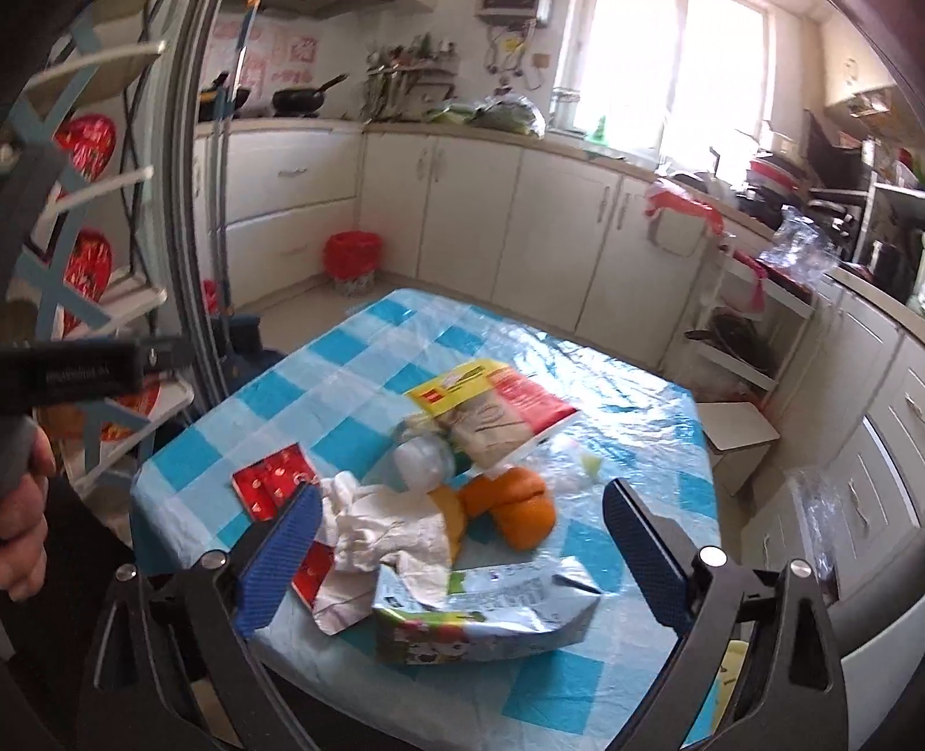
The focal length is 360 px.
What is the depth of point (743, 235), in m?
0.842
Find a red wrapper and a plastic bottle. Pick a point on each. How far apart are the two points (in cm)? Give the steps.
Red wrapper: at (265, 486), depth ≈ 24.0 cm
Plastic bottle: at (425, 463), depth ≈ 25.0 cm
Gap in the image plane ≈ 13.0 cm
Depth gap = 25.0 − 24.0 = 1.0 cm
Total distance = √(gap in the image plane² + depth gap²) = √(13.0² + 1.0²) = 13.0 cm
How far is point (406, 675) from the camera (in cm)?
15.4
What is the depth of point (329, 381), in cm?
35.9
